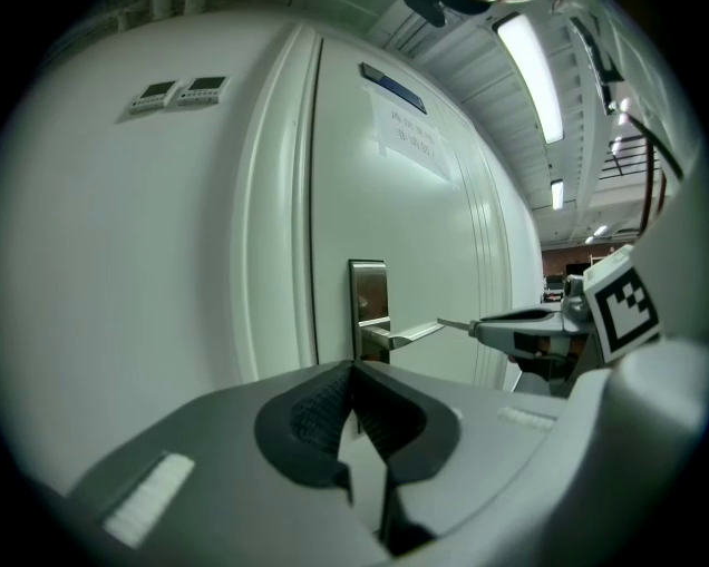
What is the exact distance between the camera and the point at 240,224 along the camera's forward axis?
6.60 inches

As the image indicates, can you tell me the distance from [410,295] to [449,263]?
174 mm

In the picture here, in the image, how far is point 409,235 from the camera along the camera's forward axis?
32.9cm

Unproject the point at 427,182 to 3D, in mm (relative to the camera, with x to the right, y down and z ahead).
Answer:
(188, -262, 375)

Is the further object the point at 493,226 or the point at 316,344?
the point at 493,226

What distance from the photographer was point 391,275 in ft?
0.989

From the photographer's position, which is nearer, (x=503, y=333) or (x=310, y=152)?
(x=503, y=333)

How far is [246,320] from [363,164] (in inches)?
12.72

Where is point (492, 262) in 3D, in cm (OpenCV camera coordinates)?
(55.9, -8.6, 57.0)

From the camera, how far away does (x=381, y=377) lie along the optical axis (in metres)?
0.084

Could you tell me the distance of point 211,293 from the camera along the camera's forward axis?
168mm

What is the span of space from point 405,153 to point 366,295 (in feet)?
1.190

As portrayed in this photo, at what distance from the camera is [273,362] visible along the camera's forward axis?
0.621 feet

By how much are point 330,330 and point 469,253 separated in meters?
0.488

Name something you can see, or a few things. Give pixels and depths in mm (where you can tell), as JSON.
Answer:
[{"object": "key", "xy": [459, 325]}, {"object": "handle", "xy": [416, 333], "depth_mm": 238}]

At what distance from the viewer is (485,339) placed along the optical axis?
152 mm

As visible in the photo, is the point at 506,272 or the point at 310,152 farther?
the point at 506,272

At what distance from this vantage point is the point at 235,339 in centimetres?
16.5
